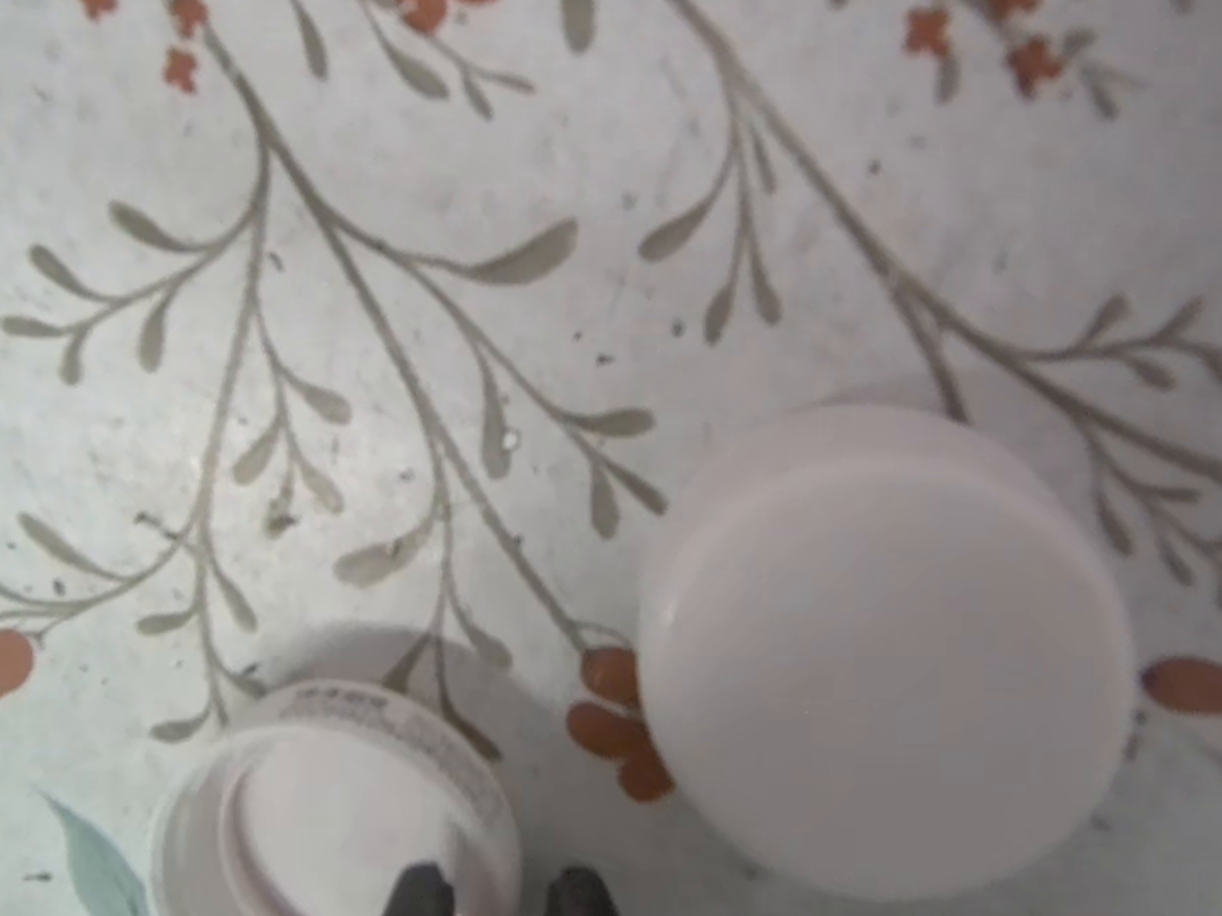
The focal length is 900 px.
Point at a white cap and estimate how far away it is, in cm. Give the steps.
Location: (881, 622)
Edges: (698, 806), (1059, 509)
Apparent size = sqrt((1059 - 698)^2 + (806 - 509)^2) = 467 px
Actual size: about 3.9 cm
Distance from the camera = focal length * actual size / apparent size = 900 * 3.9 / 467 = 7.5 cm
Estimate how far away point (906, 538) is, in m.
0.074
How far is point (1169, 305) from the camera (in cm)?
7.4
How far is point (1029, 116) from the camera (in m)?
0.073
